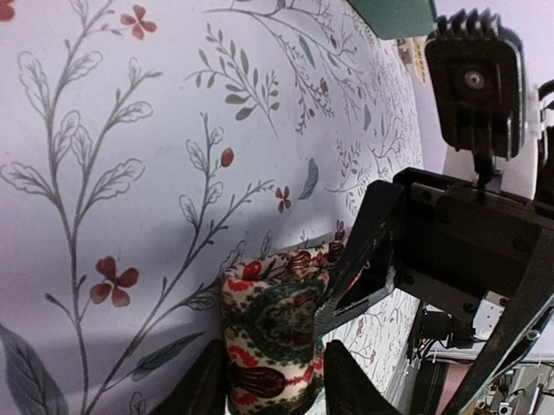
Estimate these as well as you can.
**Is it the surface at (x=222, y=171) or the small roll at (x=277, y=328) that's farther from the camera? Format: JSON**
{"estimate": "surface at (x=222, y=171)"}

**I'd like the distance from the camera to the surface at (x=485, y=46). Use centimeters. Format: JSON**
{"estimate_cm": 6.7}

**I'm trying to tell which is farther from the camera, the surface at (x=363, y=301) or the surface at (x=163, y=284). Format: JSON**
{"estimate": "surface at (x=363, y=301)"}

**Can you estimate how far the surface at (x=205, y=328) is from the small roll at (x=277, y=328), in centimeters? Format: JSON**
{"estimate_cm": 2.7}

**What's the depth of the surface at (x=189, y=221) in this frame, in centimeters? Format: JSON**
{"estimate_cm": 8.9}

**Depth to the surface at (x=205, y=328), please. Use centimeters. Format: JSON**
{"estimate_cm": 9.2}

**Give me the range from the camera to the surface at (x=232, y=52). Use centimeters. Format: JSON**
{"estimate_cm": 10.6}

